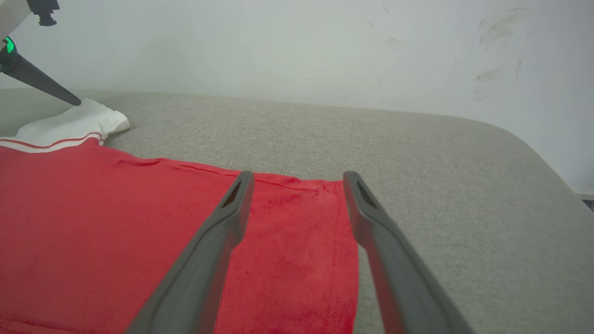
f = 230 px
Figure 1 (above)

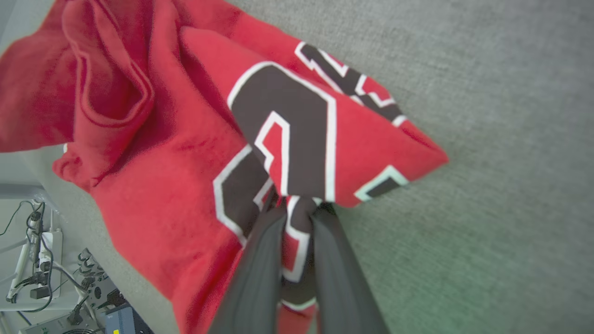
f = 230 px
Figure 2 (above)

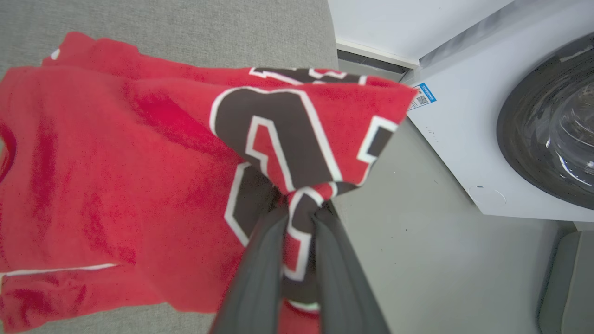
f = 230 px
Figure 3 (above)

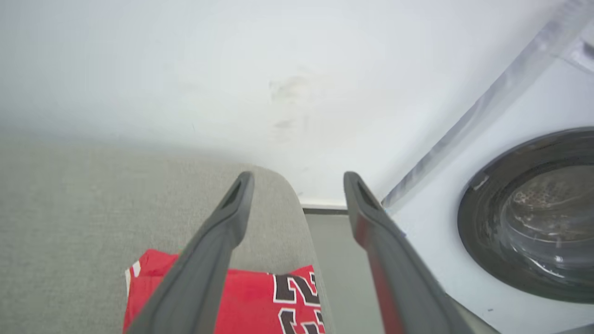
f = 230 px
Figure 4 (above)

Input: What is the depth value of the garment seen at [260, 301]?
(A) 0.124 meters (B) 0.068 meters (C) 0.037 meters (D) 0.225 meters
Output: D
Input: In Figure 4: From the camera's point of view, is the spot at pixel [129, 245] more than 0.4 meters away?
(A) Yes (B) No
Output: B
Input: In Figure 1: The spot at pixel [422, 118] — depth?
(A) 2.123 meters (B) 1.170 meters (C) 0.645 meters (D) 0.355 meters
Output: D
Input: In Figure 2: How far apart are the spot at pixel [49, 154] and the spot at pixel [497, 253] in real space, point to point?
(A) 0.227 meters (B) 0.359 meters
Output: B
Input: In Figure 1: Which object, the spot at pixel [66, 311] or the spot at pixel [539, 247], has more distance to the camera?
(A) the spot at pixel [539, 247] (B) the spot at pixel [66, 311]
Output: A
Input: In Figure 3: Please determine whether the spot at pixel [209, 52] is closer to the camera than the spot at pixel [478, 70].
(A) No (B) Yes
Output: B
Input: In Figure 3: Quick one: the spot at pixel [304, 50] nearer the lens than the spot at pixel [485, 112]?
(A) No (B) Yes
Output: B
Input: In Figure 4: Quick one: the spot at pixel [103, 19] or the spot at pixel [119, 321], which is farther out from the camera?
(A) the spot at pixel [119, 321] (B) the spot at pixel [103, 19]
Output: B
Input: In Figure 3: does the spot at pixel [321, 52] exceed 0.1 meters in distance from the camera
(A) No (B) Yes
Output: B
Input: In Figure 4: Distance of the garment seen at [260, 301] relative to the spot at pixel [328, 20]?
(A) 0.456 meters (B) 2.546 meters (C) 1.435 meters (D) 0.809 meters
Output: A
